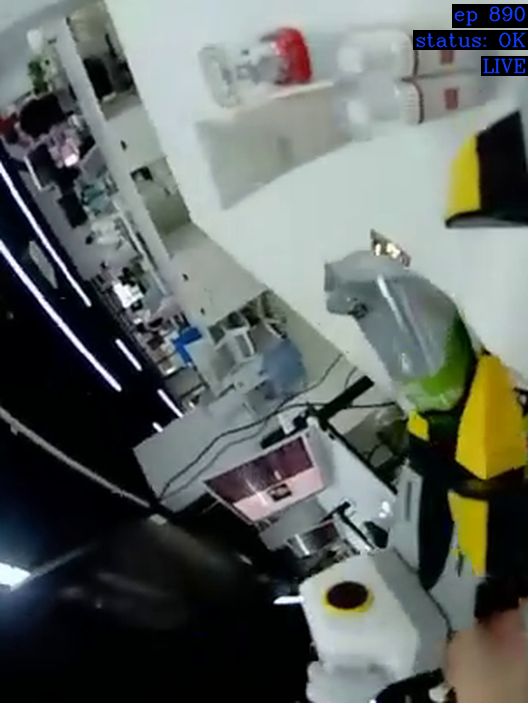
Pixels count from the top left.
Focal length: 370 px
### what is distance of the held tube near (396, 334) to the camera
approximately 0.130 m

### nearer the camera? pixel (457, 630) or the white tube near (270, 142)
pixel (457, 630)

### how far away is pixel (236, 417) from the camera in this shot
approximately 4.368 m

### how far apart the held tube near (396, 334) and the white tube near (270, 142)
approximately 0.138 m

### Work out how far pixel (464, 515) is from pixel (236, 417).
approximately 4.361 m

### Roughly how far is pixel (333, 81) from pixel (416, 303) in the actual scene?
approximately 0.139 m

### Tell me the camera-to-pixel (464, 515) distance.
approximately 0.088 m

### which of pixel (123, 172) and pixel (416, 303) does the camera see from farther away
pixel (123, 172)

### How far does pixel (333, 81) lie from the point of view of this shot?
approximately 0.159 m

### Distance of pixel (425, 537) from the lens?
approximately 0.161 m

